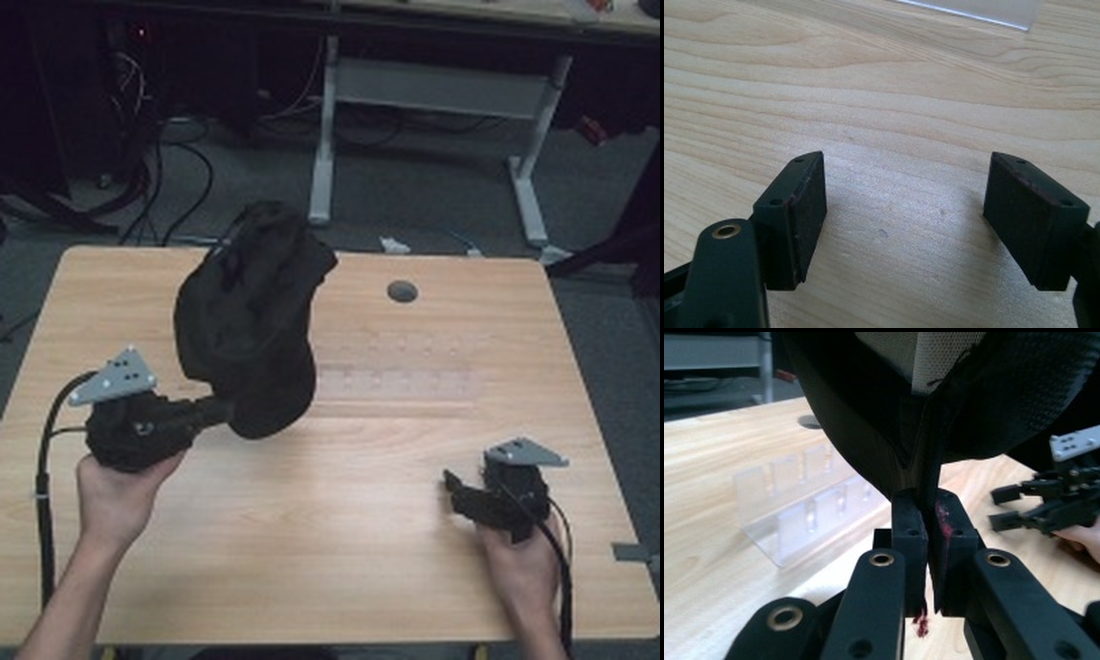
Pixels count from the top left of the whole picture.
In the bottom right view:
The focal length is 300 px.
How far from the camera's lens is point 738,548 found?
0.941ft

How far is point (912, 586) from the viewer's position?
3.19 inches

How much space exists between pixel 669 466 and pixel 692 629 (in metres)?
0.209

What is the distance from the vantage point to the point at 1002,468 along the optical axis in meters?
0.522

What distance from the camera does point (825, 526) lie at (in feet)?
0.992

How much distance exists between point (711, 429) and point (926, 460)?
426 millimetres

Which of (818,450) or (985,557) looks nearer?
(985,557)

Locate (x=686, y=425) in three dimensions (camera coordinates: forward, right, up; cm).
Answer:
(41.6, -27.0, 9.7)

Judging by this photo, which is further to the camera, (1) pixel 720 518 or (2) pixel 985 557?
(1) pixel 720 518

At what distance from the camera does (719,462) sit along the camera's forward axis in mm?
374

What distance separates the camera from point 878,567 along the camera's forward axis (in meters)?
0.069

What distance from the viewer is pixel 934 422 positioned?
83 millimetres

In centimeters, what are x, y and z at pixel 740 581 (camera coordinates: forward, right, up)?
(26.3, -12.3, -7.5)

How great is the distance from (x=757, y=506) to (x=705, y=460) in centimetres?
12.8

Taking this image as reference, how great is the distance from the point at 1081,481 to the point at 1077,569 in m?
0.117

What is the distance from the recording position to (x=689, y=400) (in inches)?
68.72

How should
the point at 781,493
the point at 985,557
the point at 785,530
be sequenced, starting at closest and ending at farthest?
the point at 985,557
the point at 785,530
the point at 781,493
